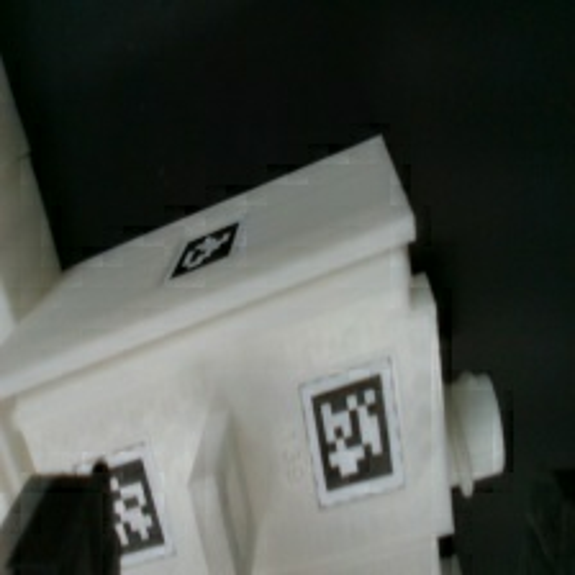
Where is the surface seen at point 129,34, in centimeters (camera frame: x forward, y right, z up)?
(15.2, -6.0, 5.2)

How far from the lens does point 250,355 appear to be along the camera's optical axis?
114mm

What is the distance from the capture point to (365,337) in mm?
110

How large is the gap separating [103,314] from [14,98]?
0.077 meters

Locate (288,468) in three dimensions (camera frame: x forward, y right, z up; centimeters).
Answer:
(12.2, -0.1, -3.1)

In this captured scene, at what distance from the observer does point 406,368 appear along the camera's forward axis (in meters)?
0.111

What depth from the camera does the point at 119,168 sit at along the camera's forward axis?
16.4cm

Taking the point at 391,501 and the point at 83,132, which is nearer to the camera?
the point at 391,501

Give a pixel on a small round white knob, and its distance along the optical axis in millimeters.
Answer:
(476, 427), 137 millimeters

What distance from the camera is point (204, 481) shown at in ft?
0.339

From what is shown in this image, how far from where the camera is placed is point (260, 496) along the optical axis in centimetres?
12.4

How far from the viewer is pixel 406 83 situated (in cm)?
15.0

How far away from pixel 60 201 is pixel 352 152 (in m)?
0.120

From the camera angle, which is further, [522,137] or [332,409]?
[522,137]

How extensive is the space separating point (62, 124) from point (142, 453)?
0.087 m

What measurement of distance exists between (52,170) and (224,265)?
0.302 feet

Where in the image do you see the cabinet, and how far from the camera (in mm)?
(257, 334), 112 mm

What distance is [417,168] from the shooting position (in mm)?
156
